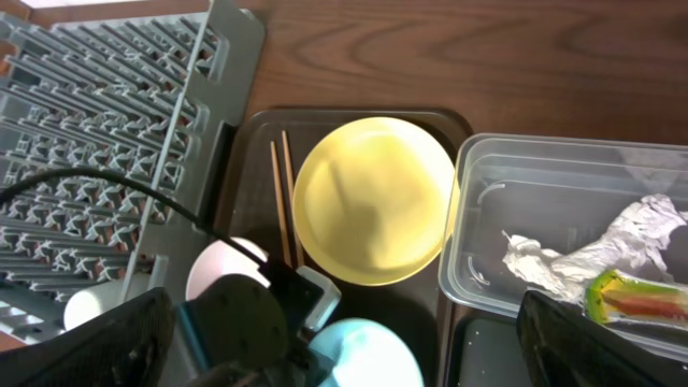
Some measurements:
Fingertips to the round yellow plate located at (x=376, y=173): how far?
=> 31.6cm
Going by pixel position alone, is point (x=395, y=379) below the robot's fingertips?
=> yes
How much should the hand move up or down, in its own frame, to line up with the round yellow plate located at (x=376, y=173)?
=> 7.7cm down
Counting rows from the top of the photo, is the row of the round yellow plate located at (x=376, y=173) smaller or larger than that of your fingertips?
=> smaller
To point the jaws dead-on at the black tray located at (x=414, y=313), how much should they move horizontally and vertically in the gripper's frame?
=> 7.4cm right, 18.9cm down
